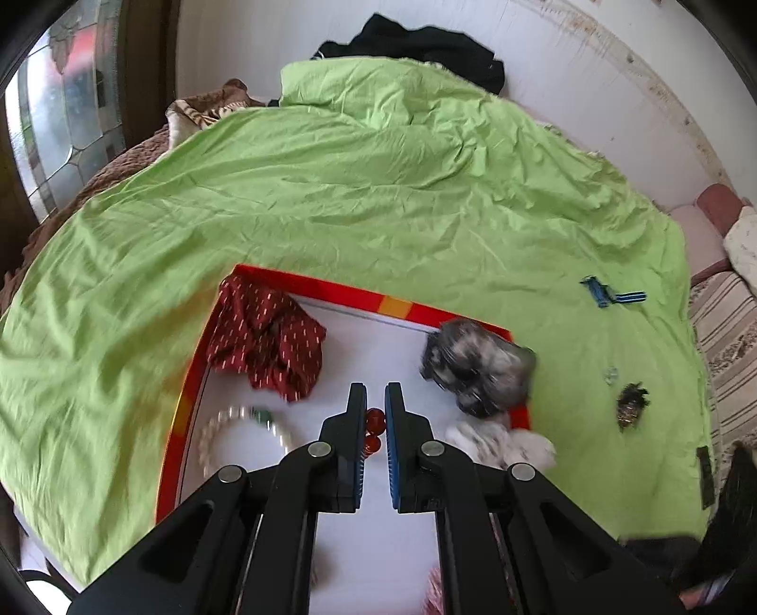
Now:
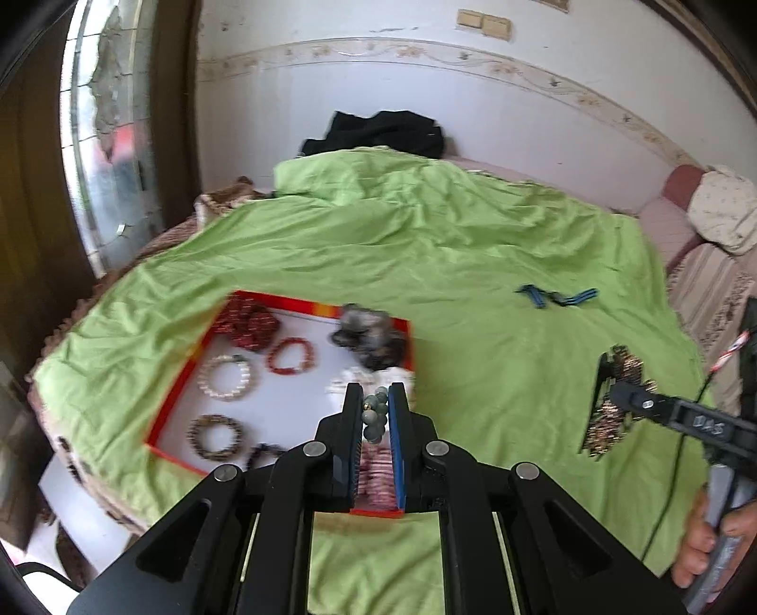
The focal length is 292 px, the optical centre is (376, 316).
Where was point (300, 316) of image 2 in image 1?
[356, 313]
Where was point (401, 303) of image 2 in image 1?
[481, 289]
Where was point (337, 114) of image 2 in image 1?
[374, 17]
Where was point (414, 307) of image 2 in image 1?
[495, 296]
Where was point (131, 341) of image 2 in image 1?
[64, 370]
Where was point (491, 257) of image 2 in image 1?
[556, 232]
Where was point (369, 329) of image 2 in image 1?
[501, 374]
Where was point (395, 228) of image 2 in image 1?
[451, 171]
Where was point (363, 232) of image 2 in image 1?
[412, 169]
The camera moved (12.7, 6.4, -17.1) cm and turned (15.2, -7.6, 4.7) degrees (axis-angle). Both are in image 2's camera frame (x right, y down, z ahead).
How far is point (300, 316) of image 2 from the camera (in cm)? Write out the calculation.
Match in image 1: (356, 313)
Lens distortion: small
Without the rotation = (356, 313) rotated by (-15.2, 7.6, -4.7) degrees = (398, 392)
Disparity in x = 398 - 300 = 98 px
Pixels from centre = 398 - 376 = 22 px
Depth = (focal length * move right - pixels from centre * move ahead) / disparity = (292 * 12.7 - 22 * (-17.1)) / 98 = (3708.4 - (-376.2)) / 98 = 4084.6 / 98 = 41.7 cm
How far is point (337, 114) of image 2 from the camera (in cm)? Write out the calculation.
Match in image 1: (374, 17)
Lens distortion: too large to triangulate
Depth by eye: about 71.0 cm
